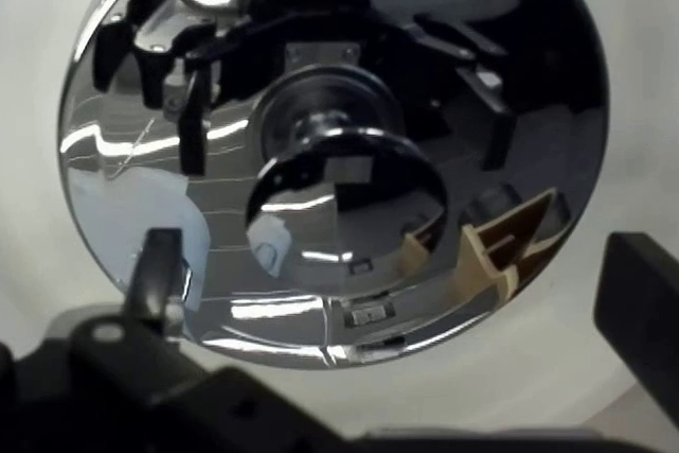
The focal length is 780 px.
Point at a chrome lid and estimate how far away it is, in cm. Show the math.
Pixel: (337, 94)
Edge pixels: (60, 121), (606, 121)
Span in pixels = 606 - 60 = 546 px
Actual span: about 13.1 cm
Depth = focal length * actual span / span in pixels = 780 * 13.1 / 546 = 18.7 cm
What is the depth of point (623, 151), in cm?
19.7
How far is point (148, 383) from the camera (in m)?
0.100
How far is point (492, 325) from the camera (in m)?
0.223
